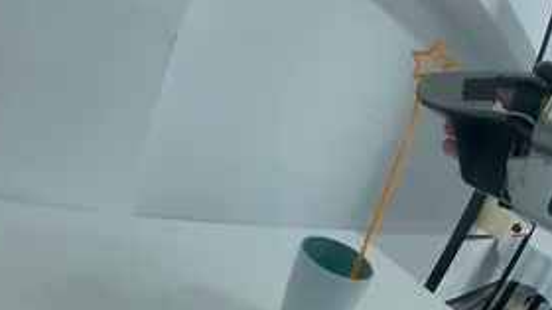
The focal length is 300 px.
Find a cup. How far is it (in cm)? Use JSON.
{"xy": [322, 291], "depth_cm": 26.2}
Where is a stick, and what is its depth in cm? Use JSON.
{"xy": [395, 164], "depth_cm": 100.8}
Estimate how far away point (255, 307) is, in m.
0.349
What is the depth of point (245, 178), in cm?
70.5
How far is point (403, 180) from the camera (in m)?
1.076
